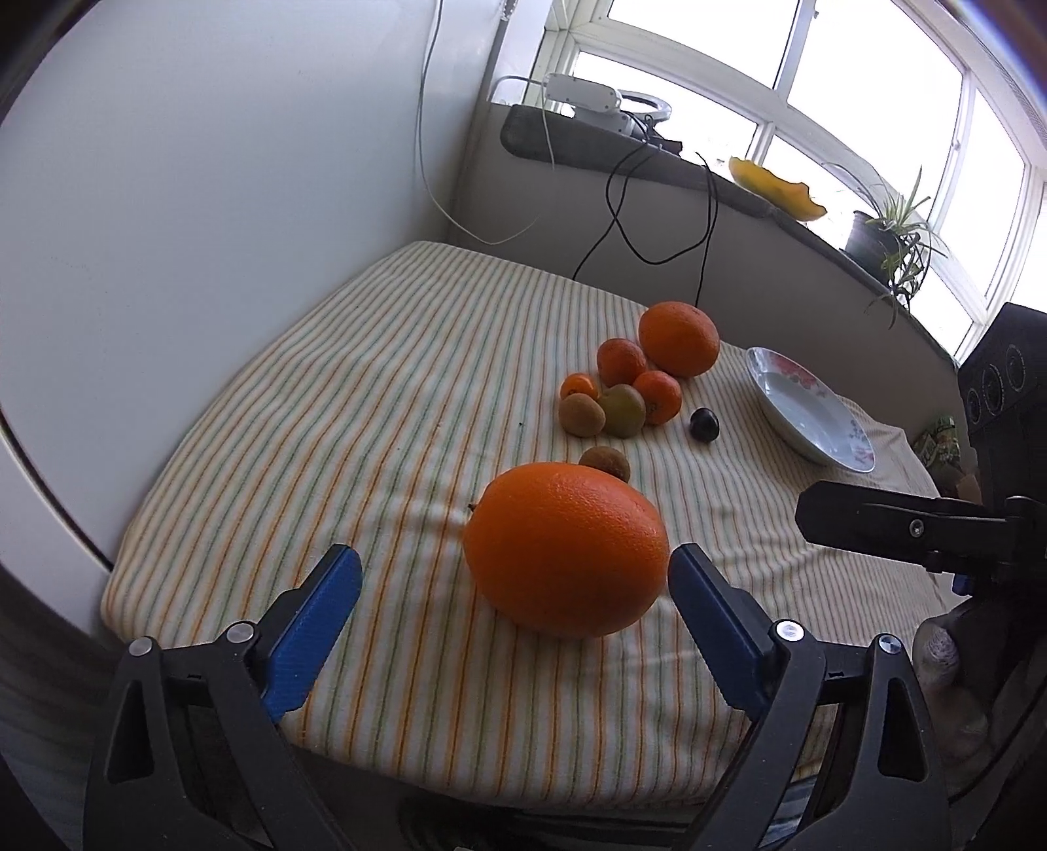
compared to the floral white plate located at (x=805, y=412), the striped cloth located at (x=376, y=421) is more to the left in this shot.
Horizontal move in the image needed to bring the floral white plate located at (x=805, y=412) to the large orange located at (x=565, y=548): left.
Along the image's vertical axis, the kiwi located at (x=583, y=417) is displaced from the large orange located at (x=565, y=548) in this direction: up.
The way the large orange located at (x=565, y=548) must go, vertically in the frame, to land at the floral white plate located at (x=805, y=412) is up.
To reach the kiwi, the floral white plate located at (x=805, y=412) would have to move horizontally in the image, toward the left.
